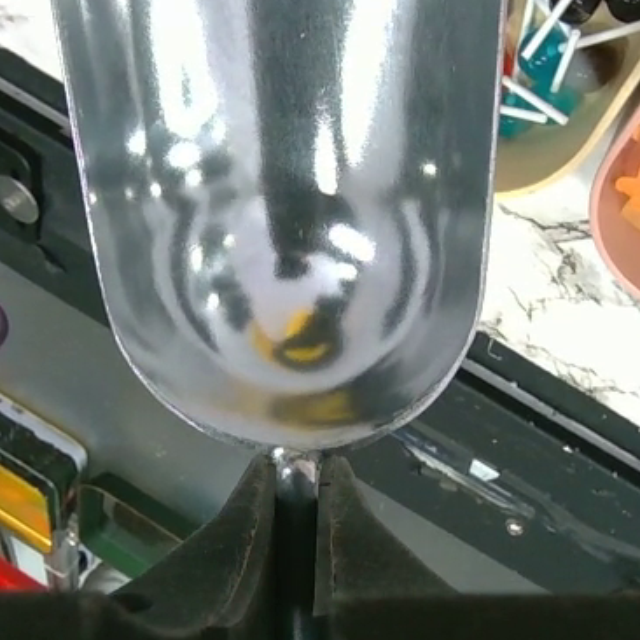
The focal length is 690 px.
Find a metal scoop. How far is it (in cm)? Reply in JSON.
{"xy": [284, 114], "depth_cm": 8.3}
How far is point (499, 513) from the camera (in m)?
0.395
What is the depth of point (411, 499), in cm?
42.5
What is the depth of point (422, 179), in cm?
9.2
